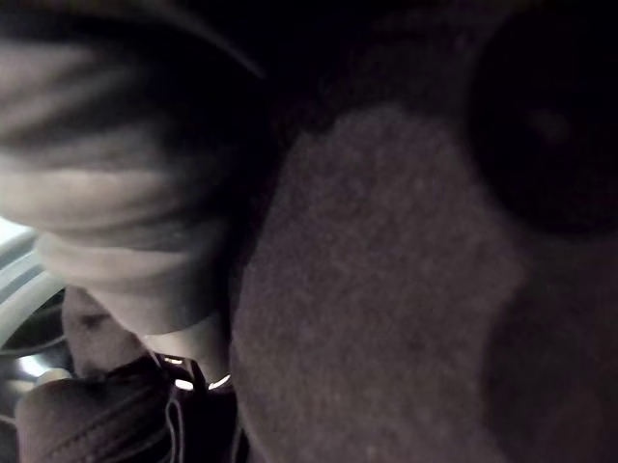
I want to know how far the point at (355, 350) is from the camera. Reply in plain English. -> The camera's distance to the point at (355, 350) comes out to 5.5 cm.
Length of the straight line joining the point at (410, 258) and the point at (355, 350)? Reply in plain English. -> Straight-line distance, the point at (410, 258) to the point at (355, 350): 2.0 cm.
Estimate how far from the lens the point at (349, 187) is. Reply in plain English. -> The camera's distance to the point at (349, 187) comes out to 5.9 cm.
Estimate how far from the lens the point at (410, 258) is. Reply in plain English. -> The range from the camera to the point at (410, 258) is 5.5 cm.
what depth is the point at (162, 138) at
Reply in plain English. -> The camera sees the point at (162, 138) at a depth of 5.5 cm.
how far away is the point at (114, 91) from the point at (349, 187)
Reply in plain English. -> A string stretched from the point at (349, 187) to the point at (114, 91) would measure 4.4 cm.
